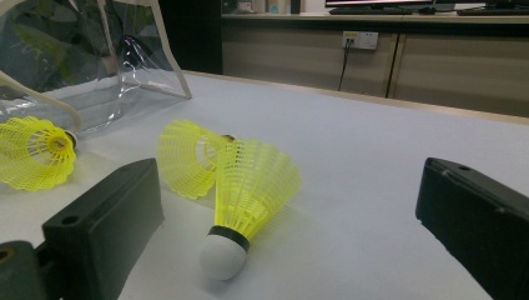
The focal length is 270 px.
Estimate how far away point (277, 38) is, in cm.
162.6
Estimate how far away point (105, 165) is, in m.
0.273
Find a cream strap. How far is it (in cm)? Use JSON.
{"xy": [51, 103], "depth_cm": 28.6}
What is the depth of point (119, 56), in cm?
39.9
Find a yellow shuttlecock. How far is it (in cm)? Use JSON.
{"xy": [38, 145], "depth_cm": 24.7}
